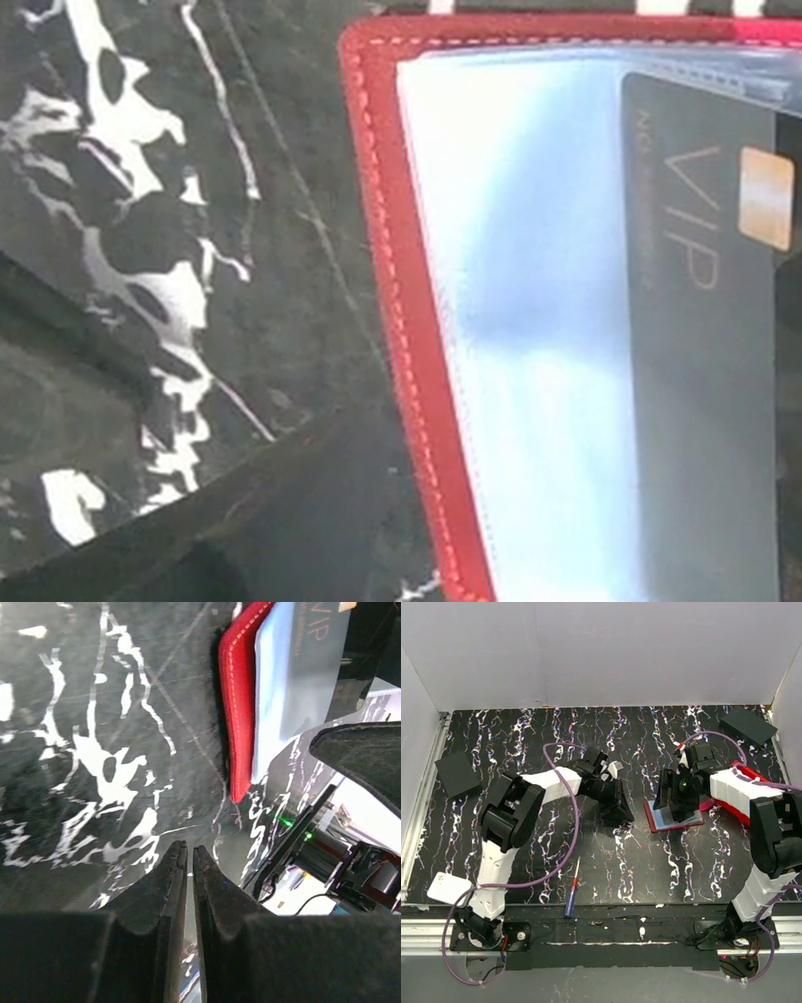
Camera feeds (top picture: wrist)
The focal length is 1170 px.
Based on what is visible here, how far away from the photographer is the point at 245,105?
0.19 metres

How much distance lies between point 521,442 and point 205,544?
3.41 inches

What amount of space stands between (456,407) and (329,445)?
56 mm

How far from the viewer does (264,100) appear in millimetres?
188

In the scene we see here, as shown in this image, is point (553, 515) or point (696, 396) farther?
point (553, 515)

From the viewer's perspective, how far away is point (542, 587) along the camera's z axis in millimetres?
197

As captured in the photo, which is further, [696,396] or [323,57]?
[323,57]

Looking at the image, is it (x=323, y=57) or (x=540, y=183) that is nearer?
(x=540, y=183)

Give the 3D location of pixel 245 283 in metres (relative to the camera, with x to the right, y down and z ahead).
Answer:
(-0.025, -0.003, 0.209)

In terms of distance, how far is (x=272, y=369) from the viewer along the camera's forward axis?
0.22 metres

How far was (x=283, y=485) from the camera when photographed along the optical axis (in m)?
0.12

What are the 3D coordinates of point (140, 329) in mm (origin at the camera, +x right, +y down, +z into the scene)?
(-46, 5, 231)

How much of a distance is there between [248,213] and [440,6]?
55 mm

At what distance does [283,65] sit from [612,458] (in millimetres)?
77

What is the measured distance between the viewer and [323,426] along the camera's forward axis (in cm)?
13.7

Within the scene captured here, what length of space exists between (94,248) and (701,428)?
125mm

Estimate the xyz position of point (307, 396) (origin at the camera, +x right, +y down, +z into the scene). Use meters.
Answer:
(-0.015, 0.017, 0.214)

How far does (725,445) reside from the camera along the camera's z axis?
14.4 cm

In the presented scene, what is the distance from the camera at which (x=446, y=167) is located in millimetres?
167

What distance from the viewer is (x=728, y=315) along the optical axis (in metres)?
0.14

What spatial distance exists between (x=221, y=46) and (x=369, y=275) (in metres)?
0.04
